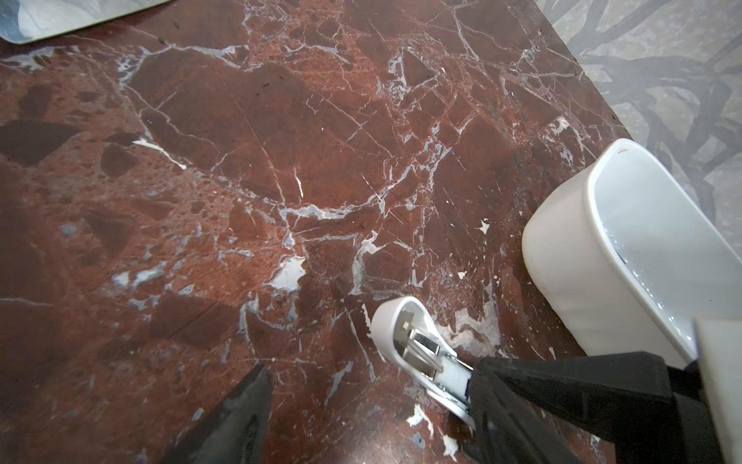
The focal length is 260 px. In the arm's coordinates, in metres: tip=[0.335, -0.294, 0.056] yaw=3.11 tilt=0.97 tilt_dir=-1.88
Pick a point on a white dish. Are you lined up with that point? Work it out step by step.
White dish: at (562, 248)
Going straight down, the gripper lands at: (333, 376)
Gap right in the picture ≈ 0.139 m
Gap up in the picture ≈ 0.069 m
Picture right, in the arm's axes = (cos(yaw), sin(yaw)) = (cos(3.11), sin(3.11)) = (-1.000, 0.032)
Picture up, in the arm's axes = (-sin(yaw), cos(yaw)) = (-0.032, -1.000)
Move = gap right × picture right + gap up × picture up = 0.139 × (-1.000, 0.032) + 0.069 × (-0.032, -1.000) = (-0.141, -0.065) m
New position = tip + move = (0.335, -0.294) + (-0.141, -0.065) = (0.194, -0.359) m
Distance to move = √((-0.141)² + (-0.065)²) = 0.155 m
Lined up (within 0.02 m)? 0.155 ≥ 0.02, so no
